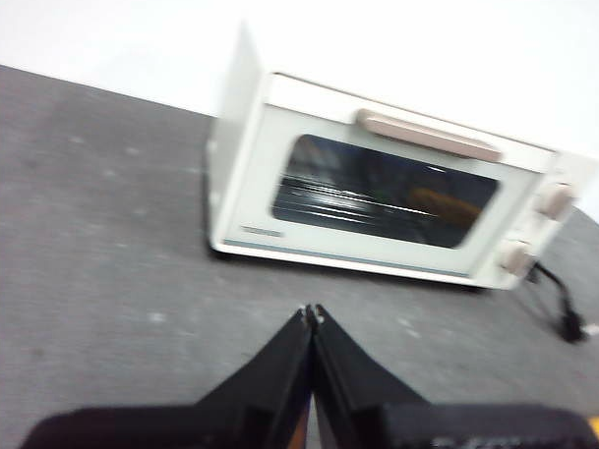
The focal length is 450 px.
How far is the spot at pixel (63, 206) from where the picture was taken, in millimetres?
Around 444 mm
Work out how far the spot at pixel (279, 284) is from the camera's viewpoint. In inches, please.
Around 17.6 in
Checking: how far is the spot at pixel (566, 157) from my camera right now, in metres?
Around 0.428 m
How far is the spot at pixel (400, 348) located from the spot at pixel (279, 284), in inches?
Around 5.2 in
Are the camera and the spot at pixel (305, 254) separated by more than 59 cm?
No
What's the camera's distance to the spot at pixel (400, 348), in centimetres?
Around 42.6 cm
